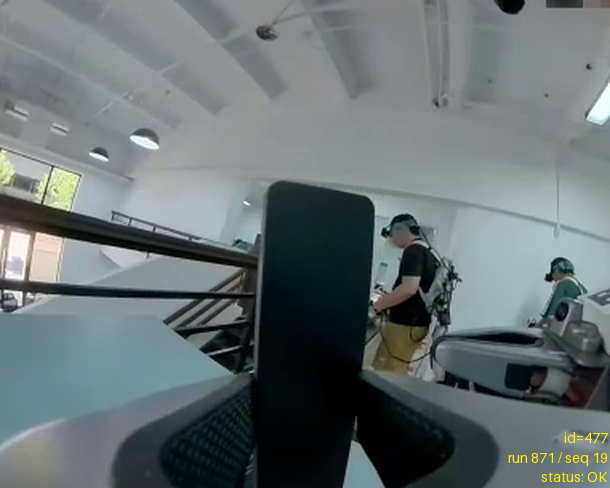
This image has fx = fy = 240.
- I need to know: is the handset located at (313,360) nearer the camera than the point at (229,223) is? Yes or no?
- yes
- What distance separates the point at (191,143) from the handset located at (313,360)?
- 577 cm
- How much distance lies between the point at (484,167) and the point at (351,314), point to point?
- 316 cm
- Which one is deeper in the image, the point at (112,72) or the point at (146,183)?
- the point at (146,183)
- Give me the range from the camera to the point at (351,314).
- 9 cm
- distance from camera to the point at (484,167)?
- 234 cm
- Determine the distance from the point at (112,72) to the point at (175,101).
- 136 cm
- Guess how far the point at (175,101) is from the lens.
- 418 cm
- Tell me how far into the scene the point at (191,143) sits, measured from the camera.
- 479 cm
